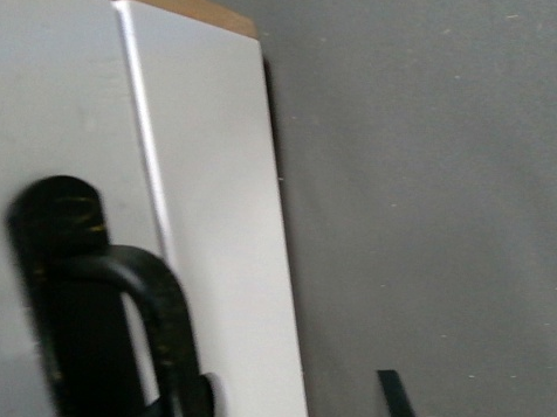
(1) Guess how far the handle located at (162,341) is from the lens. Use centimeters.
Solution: about 12.6 cm
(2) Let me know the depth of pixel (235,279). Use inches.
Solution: about 8.5 in
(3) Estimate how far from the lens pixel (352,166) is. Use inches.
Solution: about 10.0 in
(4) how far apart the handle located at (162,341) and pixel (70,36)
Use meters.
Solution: about 0.096 m
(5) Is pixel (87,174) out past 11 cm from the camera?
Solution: yep
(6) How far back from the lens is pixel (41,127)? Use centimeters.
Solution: about 13.7 cm
